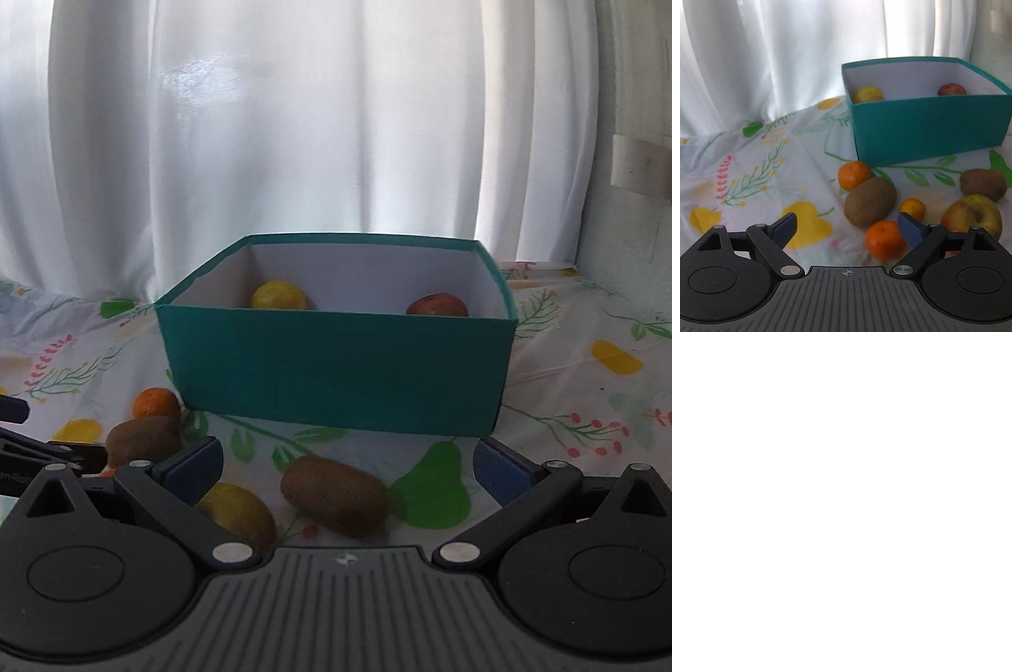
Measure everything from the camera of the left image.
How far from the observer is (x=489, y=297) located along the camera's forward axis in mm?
352

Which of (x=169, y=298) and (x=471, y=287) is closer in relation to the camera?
(x=169, y=298)

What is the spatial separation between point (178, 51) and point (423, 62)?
0.33 metres

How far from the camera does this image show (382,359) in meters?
0.27

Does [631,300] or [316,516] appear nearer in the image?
[316,516]

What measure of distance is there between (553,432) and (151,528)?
0.32 m

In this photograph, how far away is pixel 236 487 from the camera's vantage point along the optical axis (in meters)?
0.20

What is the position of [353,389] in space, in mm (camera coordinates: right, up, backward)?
(13, -40, -290)

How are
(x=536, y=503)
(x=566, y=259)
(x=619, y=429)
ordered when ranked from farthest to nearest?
(x=566, y=259)
(x=619, y=429)
(x=536, y=503)

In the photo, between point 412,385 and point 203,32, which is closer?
point 412,385

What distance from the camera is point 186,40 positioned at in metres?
0.36

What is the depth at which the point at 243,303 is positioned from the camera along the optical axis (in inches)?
18.42

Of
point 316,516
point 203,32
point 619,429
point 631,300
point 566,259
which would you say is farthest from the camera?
point 566,259

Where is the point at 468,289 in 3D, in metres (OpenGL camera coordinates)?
(0.156, 0.056, -0.438)

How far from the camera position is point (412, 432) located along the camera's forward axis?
11.95 inches

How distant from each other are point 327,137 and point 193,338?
1.122 feet

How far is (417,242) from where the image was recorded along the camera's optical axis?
1.407ft

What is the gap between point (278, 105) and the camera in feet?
1.46

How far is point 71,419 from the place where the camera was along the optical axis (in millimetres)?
321

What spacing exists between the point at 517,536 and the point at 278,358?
0.796 ft

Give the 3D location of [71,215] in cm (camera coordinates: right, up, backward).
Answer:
(-38.8, 17.8, -44.7)

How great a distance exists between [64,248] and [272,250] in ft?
1.11

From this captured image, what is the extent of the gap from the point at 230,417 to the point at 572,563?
1.046ft
